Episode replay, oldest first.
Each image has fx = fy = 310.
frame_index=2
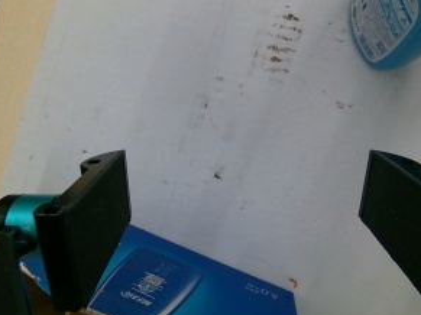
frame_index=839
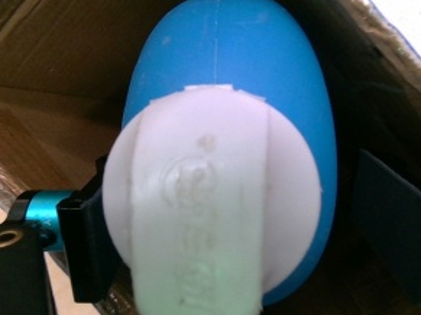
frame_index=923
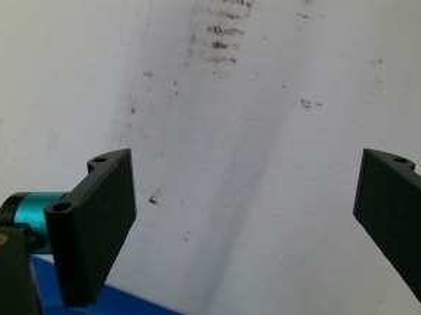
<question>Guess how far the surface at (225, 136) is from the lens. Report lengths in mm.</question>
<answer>Approx. 250 millimeters</answer>
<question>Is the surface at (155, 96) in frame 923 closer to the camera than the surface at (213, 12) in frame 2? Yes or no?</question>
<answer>Yes</answer>
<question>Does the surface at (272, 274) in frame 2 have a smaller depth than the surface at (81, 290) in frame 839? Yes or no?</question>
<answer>No</answer>
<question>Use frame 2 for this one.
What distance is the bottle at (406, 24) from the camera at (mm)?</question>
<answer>Approx. 220 millimeters</answer>
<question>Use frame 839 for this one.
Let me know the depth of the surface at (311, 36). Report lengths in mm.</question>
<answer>Approx. 91 millimeters</answer>
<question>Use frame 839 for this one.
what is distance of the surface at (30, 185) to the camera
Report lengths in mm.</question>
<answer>Approx. 94 millimeters</answer>
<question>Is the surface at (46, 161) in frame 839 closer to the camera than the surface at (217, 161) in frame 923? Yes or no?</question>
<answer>Yes</answer>
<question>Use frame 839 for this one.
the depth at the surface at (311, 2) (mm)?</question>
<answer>Approx. 82 millimeters</answer>
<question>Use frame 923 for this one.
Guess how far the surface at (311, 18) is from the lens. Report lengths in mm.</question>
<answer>Approx. 234 millimeters</answer>
